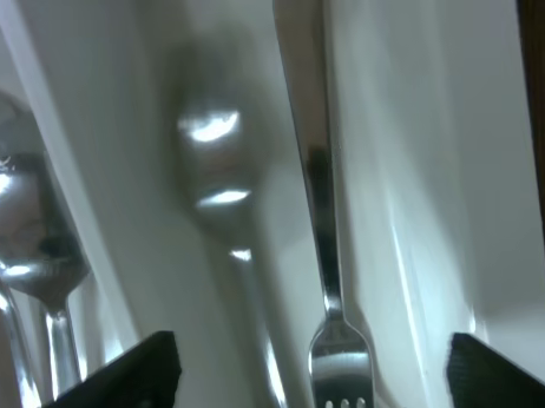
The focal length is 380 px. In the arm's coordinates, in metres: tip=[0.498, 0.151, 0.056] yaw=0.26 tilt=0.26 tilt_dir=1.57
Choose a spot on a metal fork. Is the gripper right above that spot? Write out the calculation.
Metal fork: at (340, 361)
Going straight down, the gripper lands at: (299, 272)
Offset right in the picture ≈ 0.018 m
Offset up in the picture ≈ -0.039 m
Picture right, in the arm's axes = (cos(yaw), sin(yaw)) = (cos(0.26), sin(0.26)) = (0.966, 0.257)
Picture up, in the arm's axes = (-sin(yaw), cos(yaw)) = (-0.257, 0.966)
Move = offset right × picture right + offset up × picture up = 0.018 × (0.966, 0.257) + (-0.039) × (-0.257, 0.966) = (0.027, -0.033) m
New position = tip + move = (0.498, 0.151) + (0.027, -0.033) = (0.525, 0.118) m
Length of the move = √(0.027² + (-0.033)²) = 0.043 m
Lined up (within 0.02 m)? 0.043 ≥ 0.02, so no
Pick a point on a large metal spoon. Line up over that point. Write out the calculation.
Large metal spoon: at (25, 236)
Going straight down, the gripper lands at: (299, 272)
Offset right in the picture ≈ -0.099 m
Offset up in the picture ≈ 0.017 m
Picture right, in the arm's axes = (cos(yaw), sin(yaw)) = (cos(0.26), sin(0.26)) = (0.966, 0.257)
Picture up, in the arm's axes = (-sin(yaw), cos(yaw)) = (-0.257, 0.966)
Move = offset right × picture right + offset up × picture up = -0.099 × (0.966, 0.257) + 0.017 × (-0.257, 0.966) = (-0.100, -0.009) m
New position = tip + move = (0.498, 0.151) + (-0.100, -0.009) = (0.398, 0.142) m
Length of the move = √((-0.100)² + (-0.009)²) = 0.100 m
Already lined up (within 0.02 m)? 0.100 ≥ 0.02, so no
